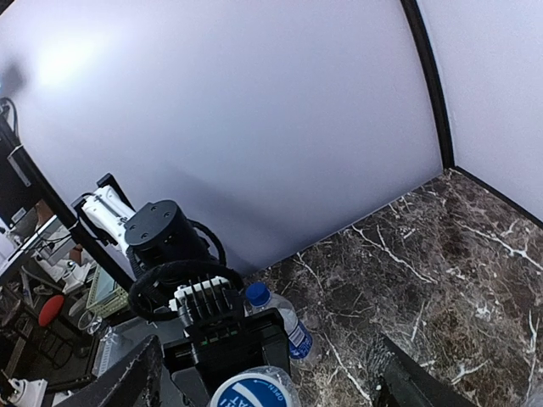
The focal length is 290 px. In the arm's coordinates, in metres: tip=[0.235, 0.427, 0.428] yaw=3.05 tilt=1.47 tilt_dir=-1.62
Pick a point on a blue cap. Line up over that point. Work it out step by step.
Blue cap: pixel (257, 292)
Where the gripper would land: below the image
Offset right in the image ≈ -0.094 m
Offset up in the image ≈ 0.207 m
Image right, in the arm's axes = (cos(yaw), sin(yaw)) = (cos(3.05), sin(3.05)) = (-0.996, 0.091)
Image up, in the arm's axes = (-sin(yaw), cos(yaw)) = (-0.091, -0.996)
Move = offset right × image right + offset up × image up = -0.094 × (-0.996, 0.091) + 0.207 × (-0.091, -0.996) = (0.075, -0.215) m
Goal = tip + move = (0.235, 0.427) + (0.075, -0.215) = (0.310, 0.212) m
Length of the move = √(0.075² + (-0.215)²) = 0.228 m
Already lined up (within 0.02 m)? 0.228 ≥ 0.02, so no
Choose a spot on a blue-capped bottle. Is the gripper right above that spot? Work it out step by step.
Blue-capped bottle: pixel (304, 348)
Where the gripper would land: below the image
Offset right in the image ≈ -0.078 m
Offset up in the image ≈ 0.191 m
Image right, in the arm's axes = (cos(yaw), sin(yaw)) = (cos(3.05), sin(3.05)) = (-0.996, 0.091)
Image up, in the arm's axes = (-sin(yaw), cos(yaw)) = (-0.091, -0.996)
Move = offset right × image right + offset up × image up = -0.078 × (-0.996, 0.091) + 0.191 × (-0.091, -0.996) = (0.060, -0.197) m
Goal = tip + move = (0.235, 0.427) + (0.060, -0.197) = (0.295, 0.230) m
Length of the move = √(0.060² + (-0.197)²) = 0.206 m
Lined up (within 0.02 m)? 0.206 ≥ 0.02, so no
